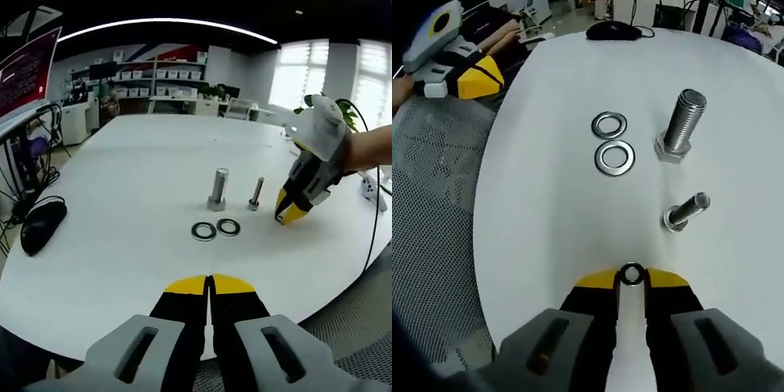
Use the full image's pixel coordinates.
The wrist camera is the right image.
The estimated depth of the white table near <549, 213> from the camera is 150 millimetres.
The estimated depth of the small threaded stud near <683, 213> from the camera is 91 millimetres.
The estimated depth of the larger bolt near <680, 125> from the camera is 100 millimetres.
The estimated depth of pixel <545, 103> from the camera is 194 millimetres.
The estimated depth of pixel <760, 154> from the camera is 120 millimetres.
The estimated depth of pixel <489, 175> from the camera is 178 millimetres.
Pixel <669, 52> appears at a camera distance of 195 millimetres.
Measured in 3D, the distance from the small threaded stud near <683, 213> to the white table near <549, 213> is 109 millimetres.
